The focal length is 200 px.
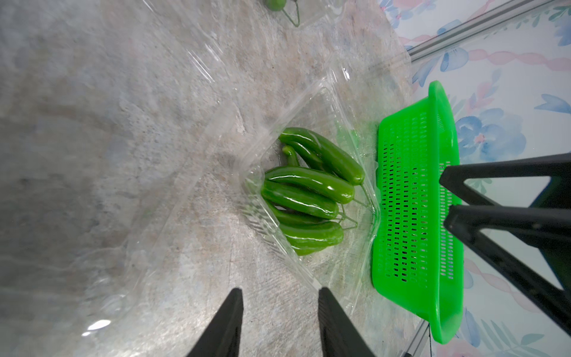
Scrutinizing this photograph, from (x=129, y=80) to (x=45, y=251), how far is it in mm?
97

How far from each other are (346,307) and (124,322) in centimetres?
26.6

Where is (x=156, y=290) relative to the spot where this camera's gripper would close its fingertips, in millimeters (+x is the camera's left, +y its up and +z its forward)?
(80, -15, 33)

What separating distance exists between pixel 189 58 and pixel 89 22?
0.178ft

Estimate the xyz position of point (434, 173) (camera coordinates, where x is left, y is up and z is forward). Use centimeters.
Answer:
(-21.1, 1.1, 27.5)

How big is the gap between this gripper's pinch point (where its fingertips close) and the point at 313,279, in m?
0.149

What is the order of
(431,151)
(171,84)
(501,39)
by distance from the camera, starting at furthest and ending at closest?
1. (501,39)
2. (431,151)
3. (171,84)

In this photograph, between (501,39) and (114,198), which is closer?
(114,198)

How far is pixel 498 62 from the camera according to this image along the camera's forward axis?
20.02 inches

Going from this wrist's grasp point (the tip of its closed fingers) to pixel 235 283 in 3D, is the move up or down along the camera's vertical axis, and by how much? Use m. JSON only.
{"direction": "down", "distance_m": 0.029}

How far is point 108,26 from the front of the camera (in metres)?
0.118

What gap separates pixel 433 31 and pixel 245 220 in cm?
73.2

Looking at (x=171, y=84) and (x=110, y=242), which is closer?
(x=110, y=242)

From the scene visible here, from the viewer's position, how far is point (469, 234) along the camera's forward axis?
0.122 metres

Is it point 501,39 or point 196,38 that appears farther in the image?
point 501,39

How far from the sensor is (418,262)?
0.273 metres

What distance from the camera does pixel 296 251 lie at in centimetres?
18.1

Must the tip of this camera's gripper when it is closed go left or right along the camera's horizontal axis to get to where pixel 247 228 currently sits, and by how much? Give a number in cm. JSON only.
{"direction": "left", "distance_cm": 3.0}

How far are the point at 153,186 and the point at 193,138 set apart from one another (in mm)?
42

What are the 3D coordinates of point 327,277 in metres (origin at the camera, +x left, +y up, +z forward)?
(-0.059, -0.114, 0.256)

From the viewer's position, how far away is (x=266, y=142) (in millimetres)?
197

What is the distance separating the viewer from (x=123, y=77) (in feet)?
0.400

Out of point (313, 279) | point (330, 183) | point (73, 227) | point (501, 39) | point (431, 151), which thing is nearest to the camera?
point (73, 227)

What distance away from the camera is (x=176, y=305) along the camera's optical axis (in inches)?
5.34

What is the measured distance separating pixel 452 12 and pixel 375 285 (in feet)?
2.119

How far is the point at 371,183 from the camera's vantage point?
1.175 ft

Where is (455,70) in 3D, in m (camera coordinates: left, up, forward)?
(-0.498, 0.297, 0.569)
